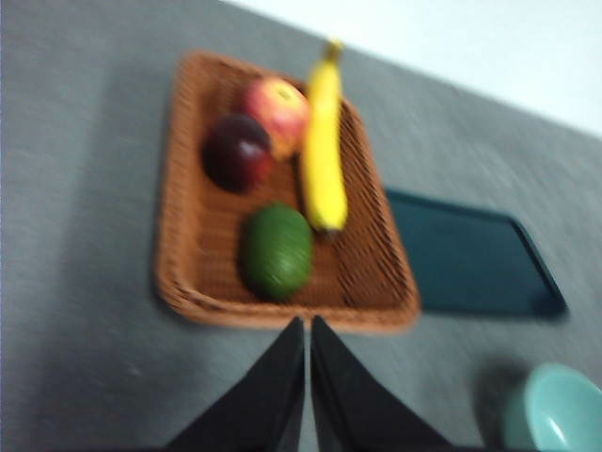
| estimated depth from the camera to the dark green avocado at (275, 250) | 12 inches |
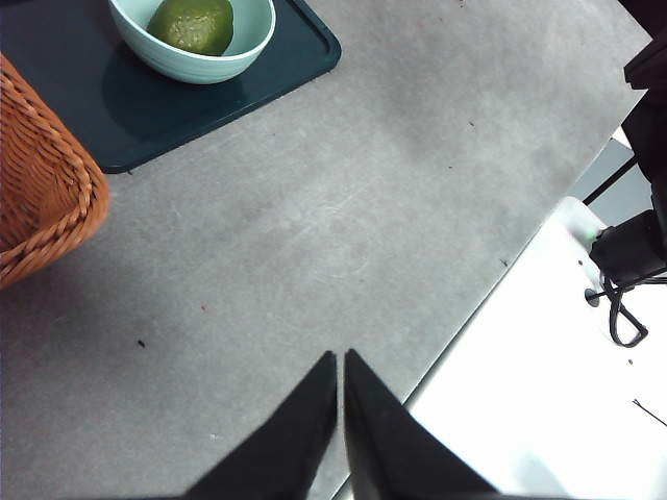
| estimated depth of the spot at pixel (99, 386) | 11 inches |
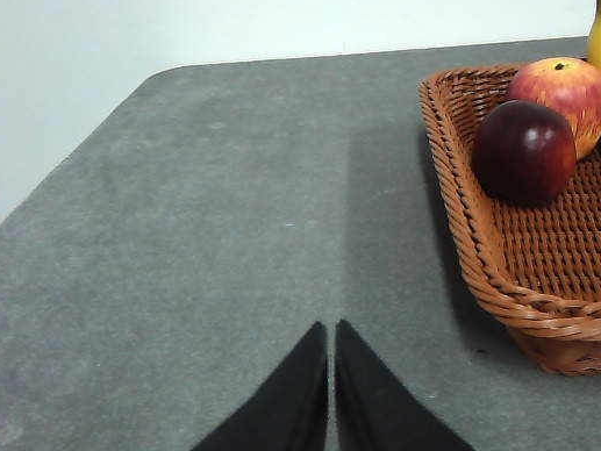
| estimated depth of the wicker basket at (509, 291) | 8 inches |
